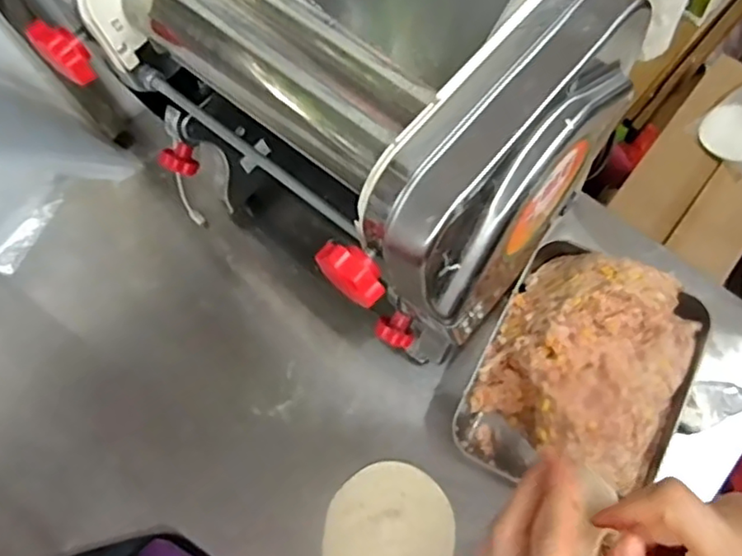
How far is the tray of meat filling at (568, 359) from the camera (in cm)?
62.0
